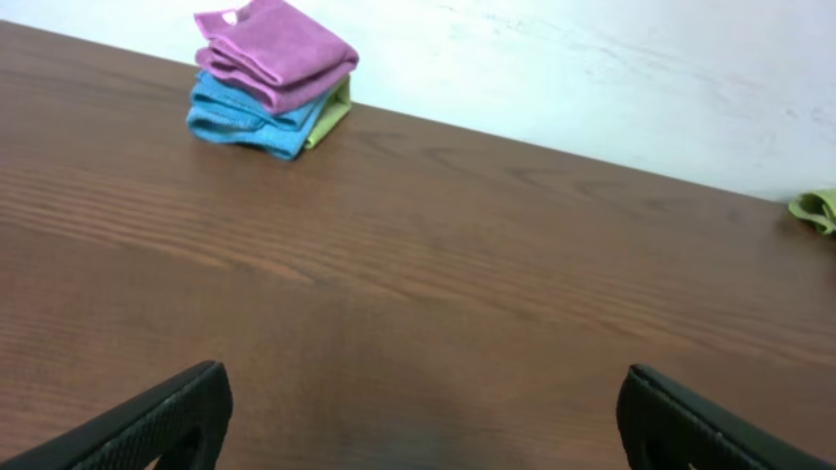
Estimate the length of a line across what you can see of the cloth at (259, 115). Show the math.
True span ≈ 12.4 cm
Opposite edges: (190, 113), (318, 118)
Apparent span = sqrt((318 - 190)^2 + (118 - 113)^2) = 128 px
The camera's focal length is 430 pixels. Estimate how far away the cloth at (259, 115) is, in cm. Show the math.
Distance = focal length * true span / apparent span = 430 * 12.4 / 128 = 41.7 cm
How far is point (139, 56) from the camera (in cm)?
54.9
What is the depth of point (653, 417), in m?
0.081
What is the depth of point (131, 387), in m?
0.231
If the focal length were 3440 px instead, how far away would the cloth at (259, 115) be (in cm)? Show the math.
Distance = focal length * true span / apparent span = 3440 * 12.4 / 128 = 333.2 cm
